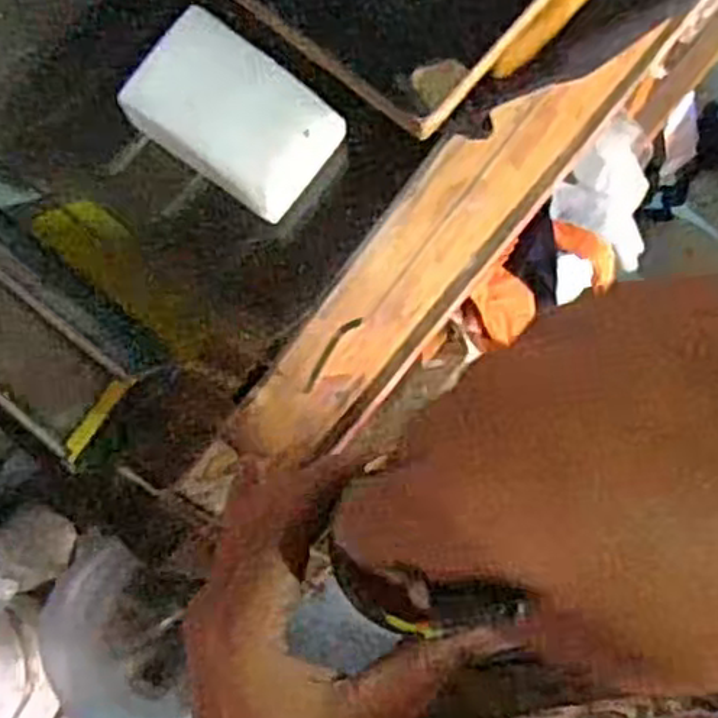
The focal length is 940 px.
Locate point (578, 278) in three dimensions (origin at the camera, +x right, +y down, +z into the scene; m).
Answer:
(0.236, -0.086, 1.022)

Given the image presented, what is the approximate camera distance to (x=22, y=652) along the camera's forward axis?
1.157m

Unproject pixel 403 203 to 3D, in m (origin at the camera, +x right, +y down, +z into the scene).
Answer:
(0.022, -0.077, 0.466)

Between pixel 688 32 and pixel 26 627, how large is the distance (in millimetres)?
1073

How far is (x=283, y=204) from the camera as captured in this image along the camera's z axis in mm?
435

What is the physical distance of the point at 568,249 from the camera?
1022mm

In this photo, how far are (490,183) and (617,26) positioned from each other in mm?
122

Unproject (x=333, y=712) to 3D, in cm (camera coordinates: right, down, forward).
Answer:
(-0.9, 11.9, 31.2)

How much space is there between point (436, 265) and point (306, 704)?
323 millimetres

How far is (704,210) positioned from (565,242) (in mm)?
549

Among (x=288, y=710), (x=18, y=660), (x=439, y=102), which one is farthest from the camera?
(x=18, y=660)

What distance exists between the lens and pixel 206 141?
425 millimetres

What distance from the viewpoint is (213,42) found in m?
0.436

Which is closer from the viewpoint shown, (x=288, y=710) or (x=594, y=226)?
(x=288, y=710)

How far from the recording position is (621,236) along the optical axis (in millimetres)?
1048

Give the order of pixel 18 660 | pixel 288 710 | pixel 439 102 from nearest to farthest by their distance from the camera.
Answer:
1. pixel 288 710
2. pixel 439 102
3. pixel 18 660

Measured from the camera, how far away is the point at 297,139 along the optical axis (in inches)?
16.86

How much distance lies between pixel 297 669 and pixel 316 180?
0.232 metres

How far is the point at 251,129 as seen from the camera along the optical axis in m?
0.429

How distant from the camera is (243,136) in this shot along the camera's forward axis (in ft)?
1.404

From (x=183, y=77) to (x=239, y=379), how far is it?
0.141 metres

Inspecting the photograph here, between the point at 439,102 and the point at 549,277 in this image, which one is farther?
the point at 549,277

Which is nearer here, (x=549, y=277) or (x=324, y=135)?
(x=324, y=135)
